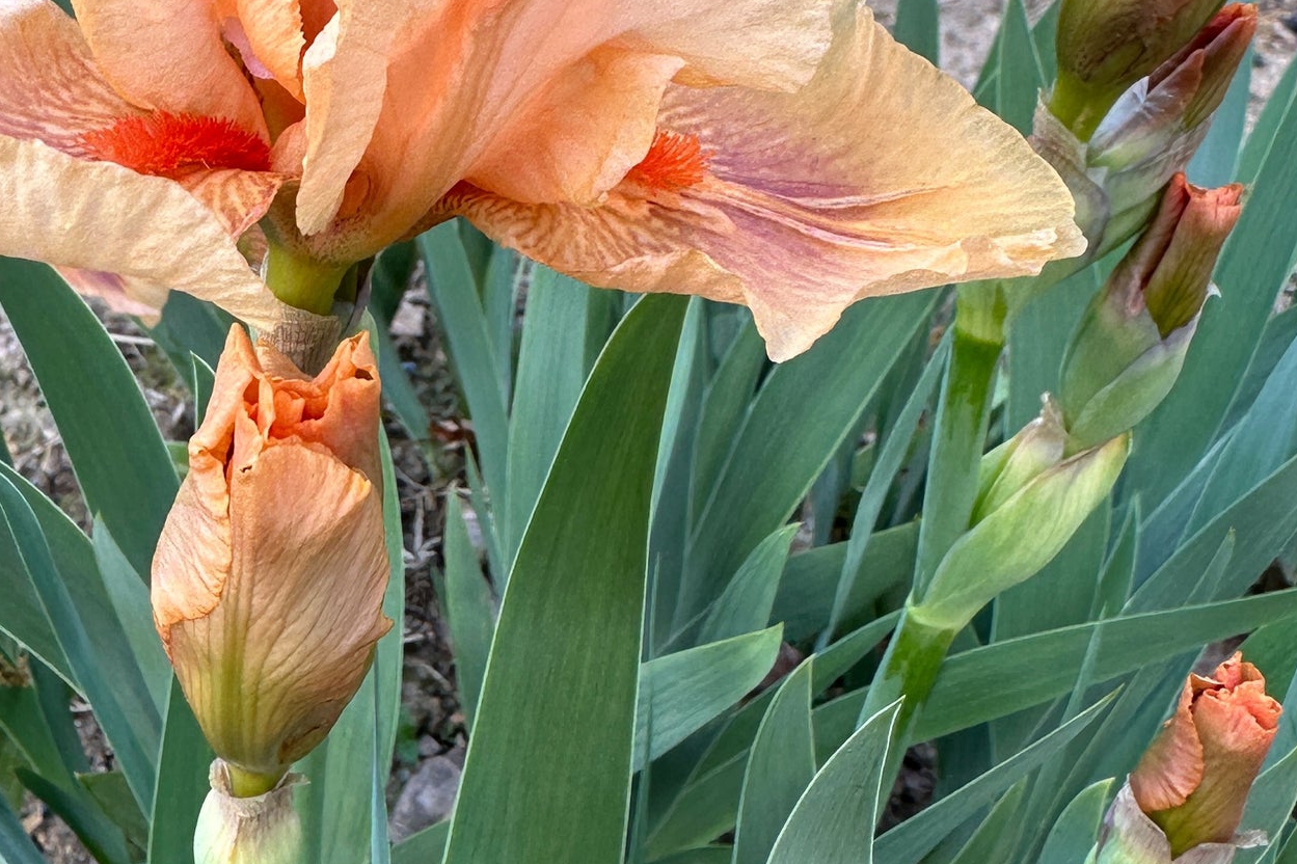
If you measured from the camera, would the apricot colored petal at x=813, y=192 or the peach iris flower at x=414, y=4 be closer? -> the peach iris flower
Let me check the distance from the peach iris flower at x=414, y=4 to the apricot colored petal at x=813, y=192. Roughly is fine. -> 6 centimetres
